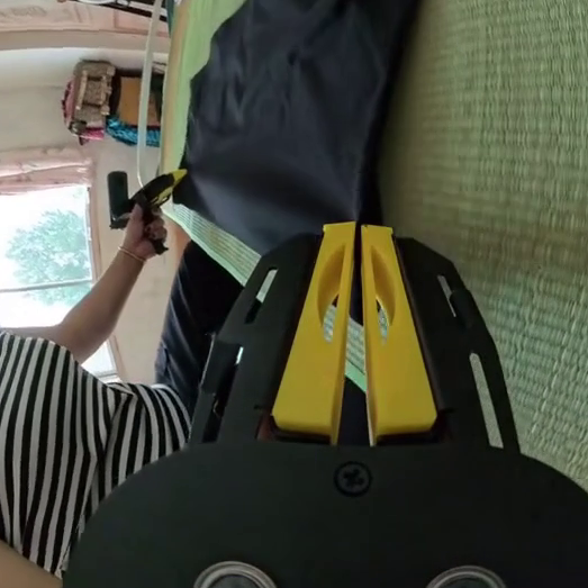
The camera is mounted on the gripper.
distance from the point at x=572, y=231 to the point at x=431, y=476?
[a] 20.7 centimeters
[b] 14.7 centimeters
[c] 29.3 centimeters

b

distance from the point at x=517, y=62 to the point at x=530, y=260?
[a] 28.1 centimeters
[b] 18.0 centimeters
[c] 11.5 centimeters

c

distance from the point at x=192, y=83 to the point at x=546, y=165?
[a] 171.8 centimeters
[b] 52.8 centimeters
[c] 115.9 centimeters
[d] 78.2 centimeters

d

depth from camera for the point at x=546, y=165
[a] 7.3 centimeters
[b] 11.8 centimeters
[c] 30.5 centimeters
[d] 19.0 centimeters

b

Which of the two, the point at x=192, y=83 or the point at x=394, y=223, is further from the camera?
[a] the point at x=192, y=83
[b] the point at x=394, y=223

a

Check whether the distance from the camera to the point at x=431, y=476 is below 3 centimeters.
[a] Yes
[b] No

b

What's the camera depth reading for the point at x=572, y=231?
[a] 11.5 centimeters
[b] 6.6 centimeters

a

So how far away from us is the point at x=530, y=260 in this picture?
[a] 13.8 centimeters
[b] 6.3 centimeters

a

